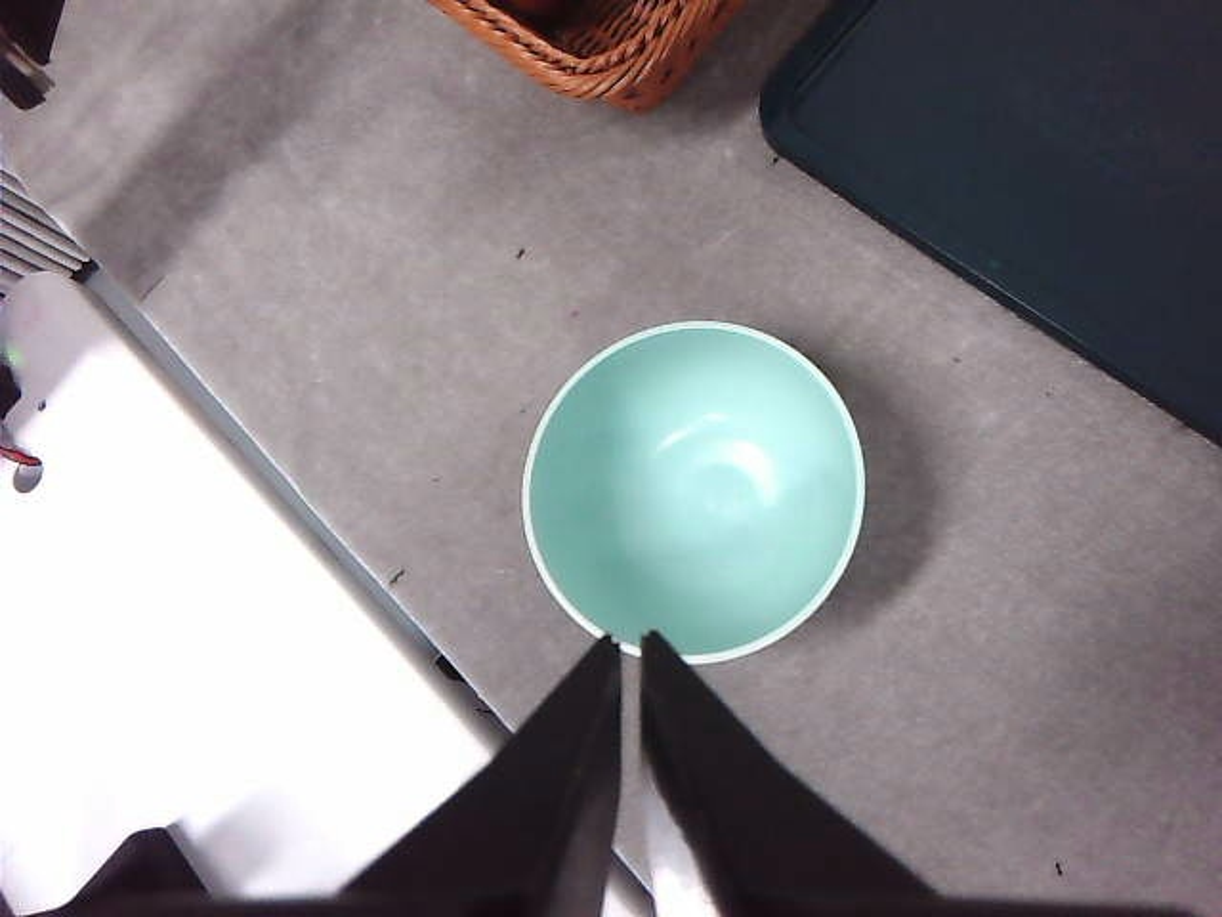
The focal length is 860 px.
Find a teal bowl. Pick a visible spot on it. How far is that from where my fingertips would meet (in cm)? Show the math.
Where the fingertips would meet: at (633, 662), depth ≈ 12.3 cm
Teal bowl: at (695, 491), depth ≈ 34.5 cm
Forward = object depth − fingertip depth = 34.5 − 12.3 = 22.2 cm
Right of the fingertips ≈ 2.7 cm
Down from the fingertips ≈ -1.5 cm
Distance = √(forward² + right² + down²) = √(22.2² + 2.7² + (-1.5)²) = 22.4 cm
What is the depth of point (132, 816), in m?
0.381
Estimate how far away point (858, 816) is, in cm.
30.6
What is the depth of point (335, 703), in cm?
36.8
